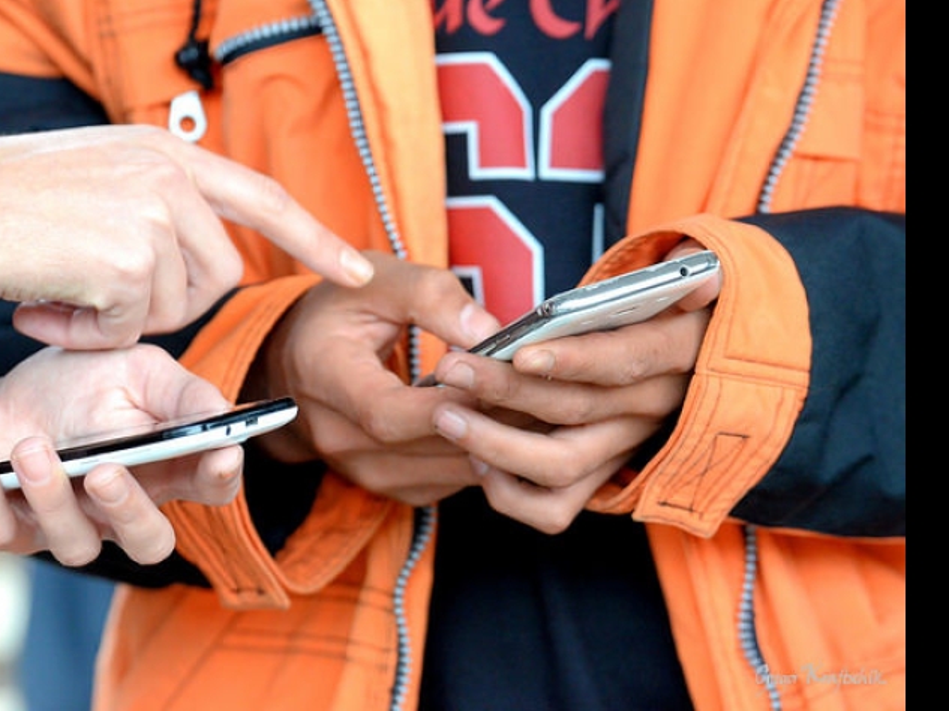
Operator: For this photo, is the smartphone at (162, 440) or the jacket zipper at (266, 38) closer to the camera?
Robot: the smartphone
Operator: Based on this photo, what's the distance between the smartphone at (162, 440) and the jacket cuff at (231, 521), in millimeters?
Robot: 117 mm
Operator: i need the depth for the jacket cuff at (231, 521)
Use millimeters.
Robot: 853 mm
